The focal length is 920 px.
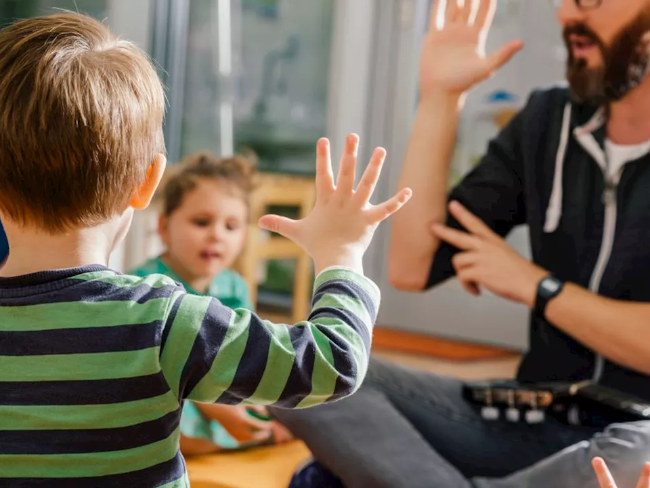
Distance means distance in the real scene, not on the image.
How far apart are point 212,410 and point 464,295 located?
5.49 feet

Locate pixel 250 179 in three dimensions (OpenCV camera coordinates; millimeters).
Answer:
(-168, -147, 2100)

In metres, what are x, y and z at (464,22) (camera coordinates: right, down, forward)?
(0.24, -0.39, 1.60)

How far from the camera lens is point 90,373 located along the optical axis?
744 mm

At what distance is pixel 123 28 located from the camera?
3.22 m

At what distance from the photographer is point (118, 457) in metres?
0.76

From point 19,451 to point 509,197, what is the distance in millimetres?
1068

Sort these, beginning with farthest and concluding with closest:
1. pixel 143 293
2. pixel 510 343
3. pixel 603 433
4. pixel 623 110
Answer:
pixel 510 343 > pixel 623 110 > pixel 603 433 > pixel 143 293

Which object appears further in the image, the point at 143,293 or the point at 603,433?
the point at 603,433

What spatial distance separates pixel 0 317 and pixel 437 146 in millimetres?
976

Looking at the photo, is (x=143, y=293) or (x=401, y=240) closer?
(x=143, y=293)

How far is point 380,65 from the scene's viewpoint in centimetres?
339

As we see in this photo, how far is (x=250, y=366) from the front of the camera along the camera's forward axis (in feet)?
2.49

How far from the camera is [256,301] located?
373cm

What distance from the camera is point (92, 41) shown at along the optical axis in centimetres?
82

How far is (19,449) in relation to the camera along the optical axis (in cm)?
75

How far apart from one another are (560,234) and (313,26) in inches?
91.1

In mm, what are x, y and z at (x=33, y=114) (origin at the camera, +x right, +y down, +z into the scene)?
(-238, -106, 764)

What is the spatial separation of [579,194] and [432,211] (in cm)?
25

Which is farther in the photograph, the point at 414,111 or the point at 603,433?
the point at 414,111

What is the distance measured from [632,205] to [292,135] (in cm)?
245

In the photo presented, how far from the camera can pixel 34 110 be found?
76cm

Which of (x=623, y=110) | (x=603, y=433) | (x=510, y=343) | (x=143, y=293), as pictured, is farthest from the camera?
(x=510, y=343)
